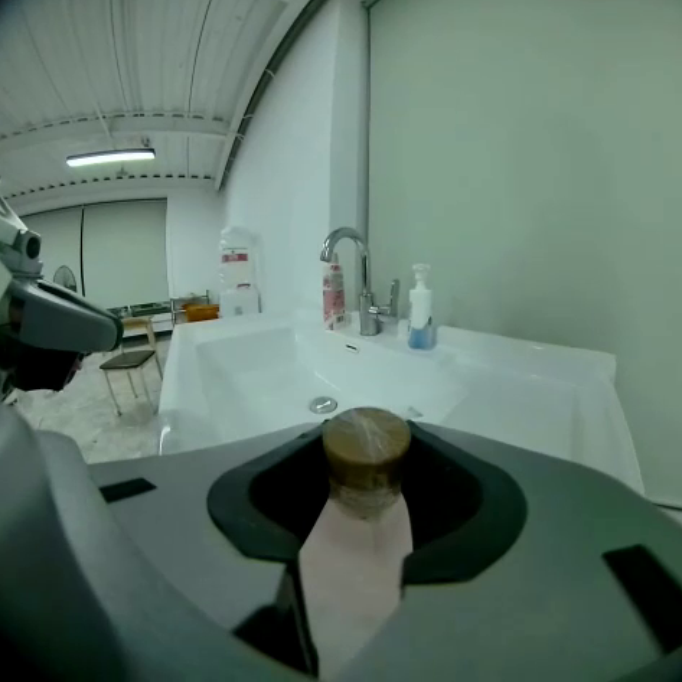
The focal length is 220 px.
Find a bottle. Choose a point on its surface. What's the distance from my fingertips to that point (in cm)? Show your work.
Where the fingertips would meet: at (352, 415), depth ≈ 10.7 cm
Bottle: at (423, 336), depth ≈ 40.6 cm
Forward = object depth - fingertip depth = 40.6 - 10.7 = 29.9 cm
Right of the fingertips ≈ 11.6 cm
Down from the fingertips ≈ -0.9 cm
Distance = sqrt(forward^2 + right^2 + down^2) = sqrt(29.9^2 + 11.6^2 + (-0.9)^2) = 32.1 cm
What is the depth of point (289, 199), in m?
0.99
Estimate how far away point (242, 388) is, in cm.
51.2
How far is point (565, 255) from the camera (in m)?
0.36
